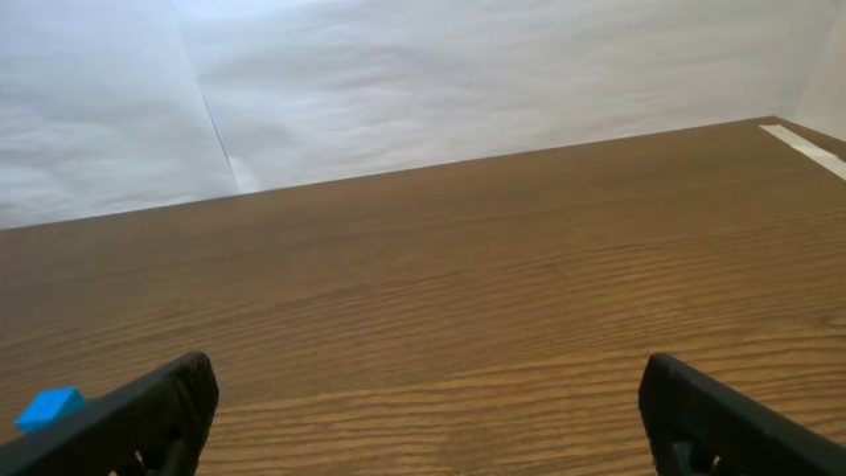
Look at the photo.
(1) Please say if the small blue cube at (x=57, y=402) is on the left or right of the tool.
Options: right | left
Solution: left
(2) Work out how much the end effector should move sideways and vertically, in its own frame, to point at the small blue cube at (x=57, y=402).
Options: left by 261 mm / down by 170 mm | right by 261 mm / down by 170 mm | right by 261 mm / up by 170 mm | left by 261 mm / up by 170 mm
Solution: left by 261 mm / down by 170 mm
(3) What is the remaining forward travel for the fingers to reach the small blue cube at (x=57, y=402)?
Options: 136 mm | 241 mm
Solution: 136 mm
